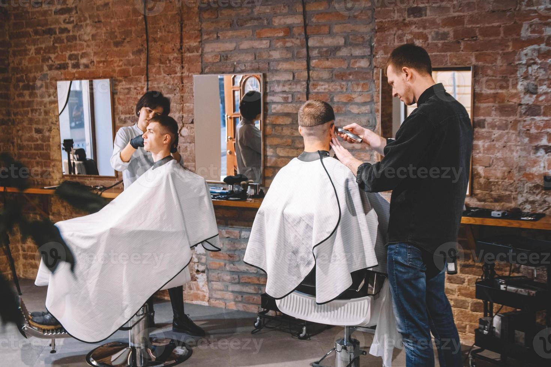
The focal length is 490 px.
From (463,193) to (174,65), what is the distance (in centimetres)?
252

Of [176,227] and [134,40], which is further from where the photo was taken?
[134,40]

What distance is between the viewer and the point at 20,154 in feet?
14.8

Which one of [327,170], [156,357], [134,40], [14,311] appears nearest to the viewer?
[14,311]

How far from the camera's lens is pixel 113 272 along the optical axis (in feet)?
8.07

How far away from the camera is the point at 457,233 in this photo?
82.6 inches

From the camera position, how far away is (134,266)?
8.15 feet

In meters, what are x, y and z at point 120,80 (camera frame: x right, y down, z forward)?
(-1.26, -0.83, 3.99)

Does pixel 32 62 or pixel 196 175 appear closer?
pixel 196 175

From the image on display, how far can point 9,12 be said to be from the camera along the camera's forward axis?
434 cm

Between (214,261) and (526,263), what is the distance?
218 cm

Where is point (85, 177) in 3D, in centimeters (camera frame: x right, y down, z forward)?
(-162, -5, 420)

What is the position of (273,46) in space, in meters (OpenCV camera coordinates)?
(-0.01, -0.97, 3.48)

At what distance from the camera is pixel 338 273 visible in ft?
7.00

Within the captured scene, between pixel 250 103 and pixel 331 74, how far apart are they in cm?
62

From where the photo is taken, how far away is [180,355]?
290cm

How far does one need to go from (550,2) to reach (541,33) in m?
0.17

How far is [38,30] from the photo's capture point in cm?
425

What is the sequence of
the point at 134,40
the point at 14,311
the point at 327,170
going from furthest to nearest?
the point at 134,40, the point at 327,170, the point at 14,311

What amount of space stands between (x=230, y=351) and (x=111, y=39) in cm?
263

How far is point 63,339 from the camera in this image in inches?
124

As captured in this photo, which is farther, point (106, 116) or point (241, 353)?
point (106, 116)

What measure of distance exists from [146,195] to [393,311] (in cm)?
140
